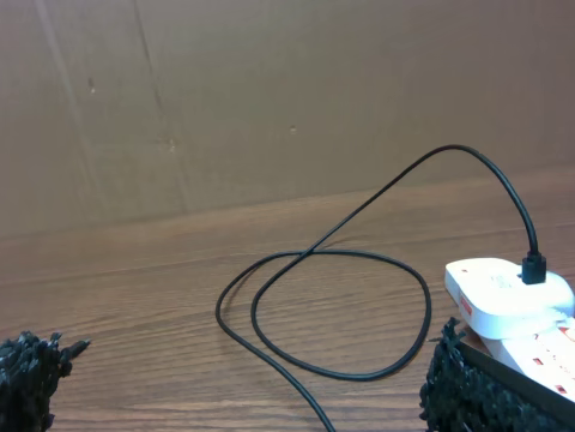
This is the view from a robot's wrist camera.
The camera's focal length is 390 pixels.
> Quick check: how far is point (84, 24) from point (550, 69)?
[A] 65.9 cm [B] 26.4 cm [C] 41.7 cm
[A] 65.9 cm
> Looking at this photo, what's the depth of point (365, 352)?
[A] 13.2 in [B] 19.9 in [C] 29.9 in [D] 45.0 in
[A] 13.2 in
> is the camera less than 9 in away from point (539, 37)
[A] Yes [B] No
[B] No
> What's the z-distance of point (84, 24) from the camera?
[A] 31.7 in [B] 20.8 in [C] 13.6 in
[B] 20.8 in
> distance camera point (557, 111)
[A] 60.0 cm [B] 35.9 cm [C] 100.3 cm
[A] 60.0 cm
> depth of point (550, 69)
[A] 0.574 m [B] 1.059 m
[A] 0.574 m
